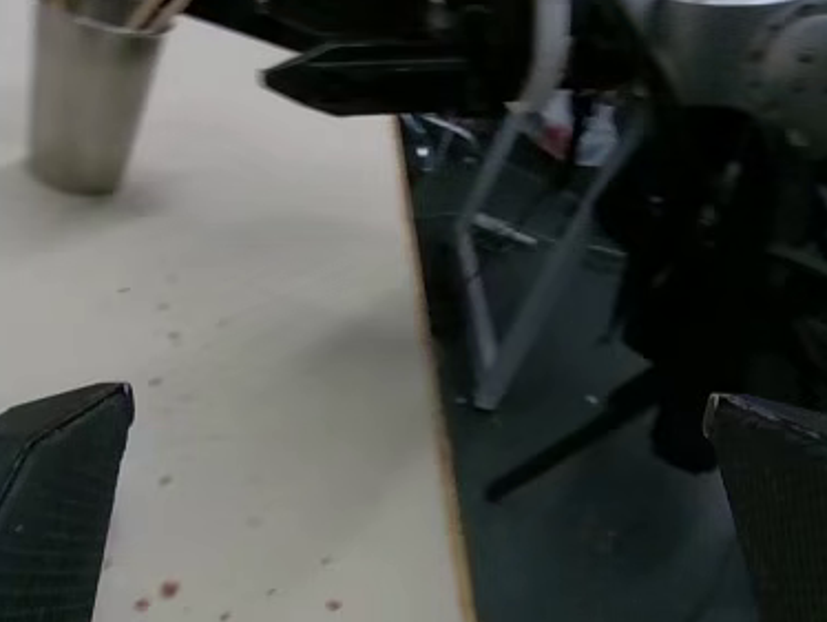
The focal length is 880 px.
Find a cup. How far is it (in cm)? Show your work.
Pixel: (91, 69)
Endpoints: (33, 82), (150, 86)
Span in pixels = sqrt((150 - 33)**2 + (86 - 82)**2) = 117 px
True span ~ 5.2 cm
Distance from the camera = focal length * true span / span in pixels = 880 * 5.2 / 117 = 39.1 cm
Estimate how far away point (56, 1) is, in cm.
38.3
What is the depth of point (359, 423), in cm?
33.4
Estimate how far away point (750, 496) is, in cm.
9.1
